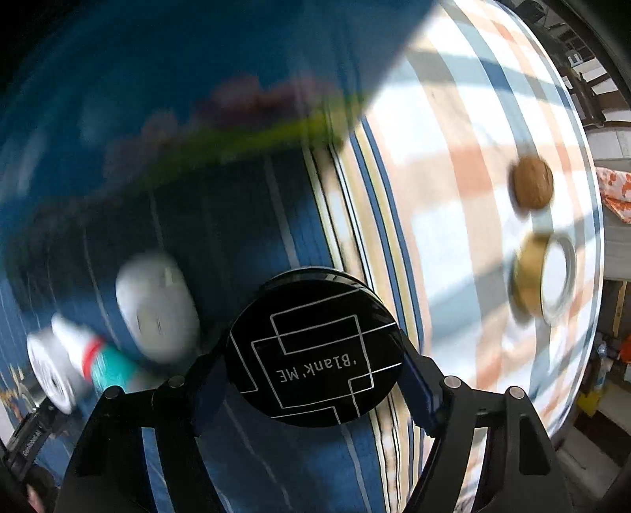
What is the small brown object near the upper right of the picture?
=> A walnut
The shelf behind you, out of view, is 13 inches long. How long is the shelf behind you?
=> The shelf behind me is 13 inches long.
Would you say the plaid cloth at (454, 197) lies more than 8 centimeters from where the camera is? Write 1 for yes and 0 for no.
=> 1
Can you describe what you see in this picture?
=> I see a table with a checked and dark blue cloth, holding a round black object between my gripper's fingers, a walnut, a roll of tape, a computer mouse and a small bottle.
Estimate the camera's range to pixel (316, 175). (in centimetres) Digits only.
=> 10.7
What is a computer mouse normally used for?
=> Moving a cursor on a screen
